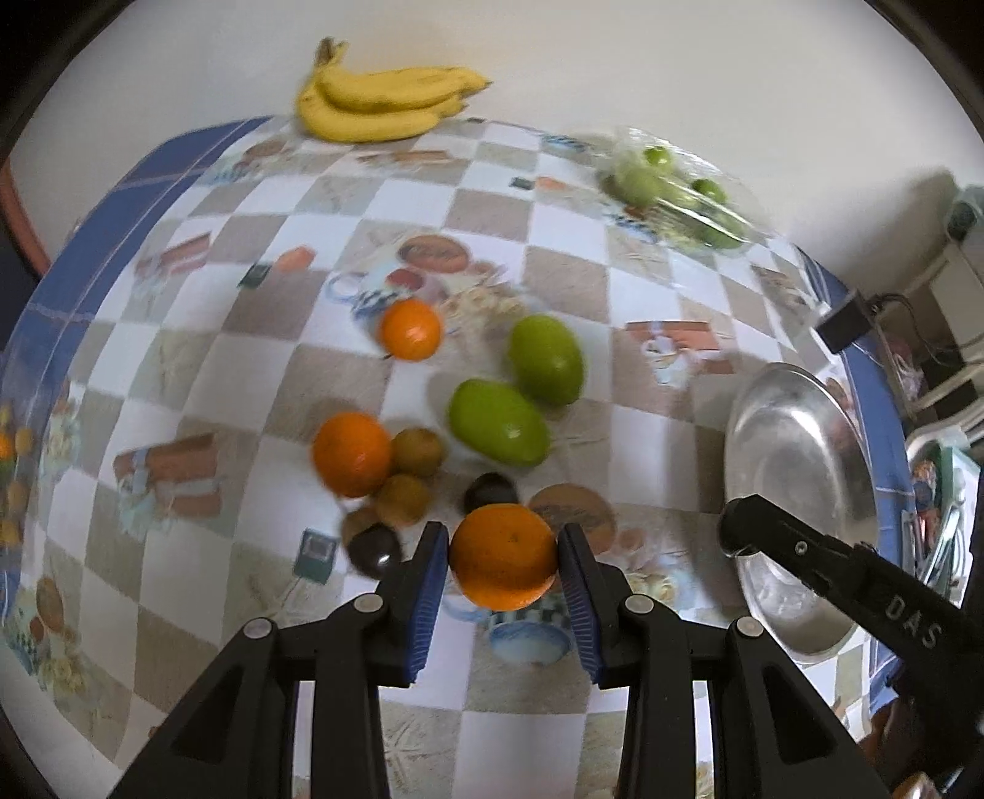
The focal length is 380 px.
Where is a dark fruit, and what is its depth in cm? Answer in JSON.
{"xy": [490, 489], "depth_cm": 17.8}
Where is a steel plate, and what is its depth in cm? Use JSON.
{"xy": [791, 445], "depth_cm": 25.3}
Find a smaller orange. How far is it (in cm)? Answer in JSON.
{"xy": [411, 331], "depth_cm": 19.3}
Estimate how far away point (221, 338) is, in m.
0.20
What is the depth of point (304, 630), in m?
0.07
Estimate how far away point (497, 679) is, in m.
0.16
